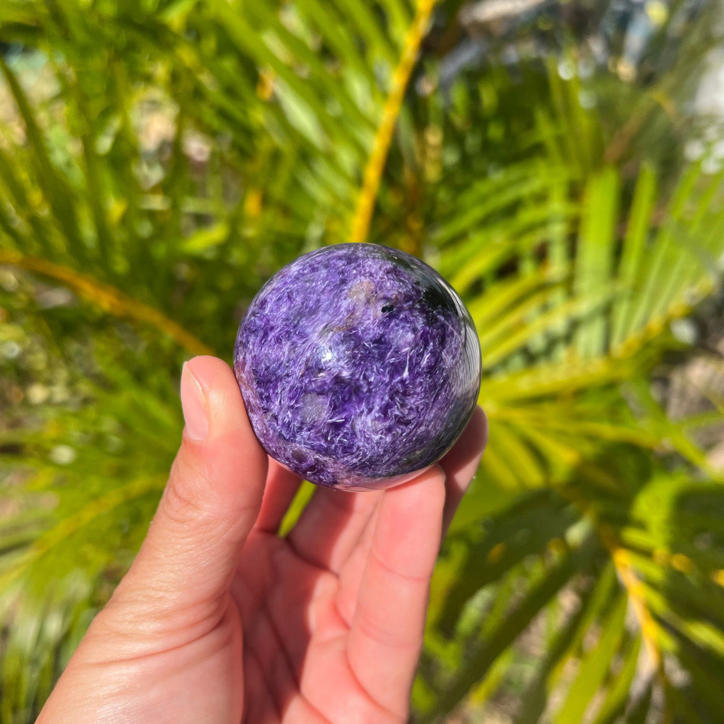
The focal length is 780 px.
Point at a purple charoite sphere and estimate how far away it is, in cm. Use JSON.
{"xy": [357, 366], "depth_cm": 16.3}
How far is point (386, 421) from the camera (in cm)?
16.7
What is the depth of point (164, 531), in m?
0.177
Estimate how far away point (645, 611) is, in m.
0.231
